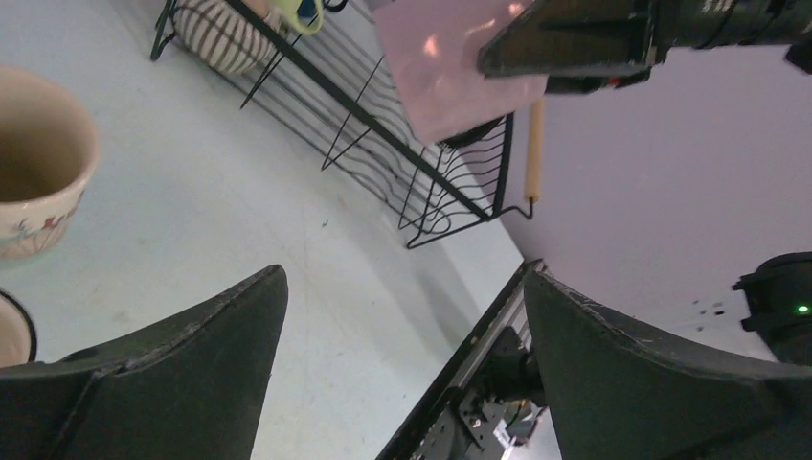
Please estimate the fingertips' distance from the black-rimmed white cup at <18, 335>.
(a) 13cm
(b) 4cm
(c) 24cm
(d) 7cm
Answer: (c) 24cm
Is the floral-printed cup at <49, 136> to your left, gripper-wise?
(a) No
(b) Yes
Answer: (b) Yes
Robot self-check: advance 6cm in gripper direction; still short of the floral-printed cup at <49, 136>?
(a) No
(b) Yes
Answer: (b) Yes
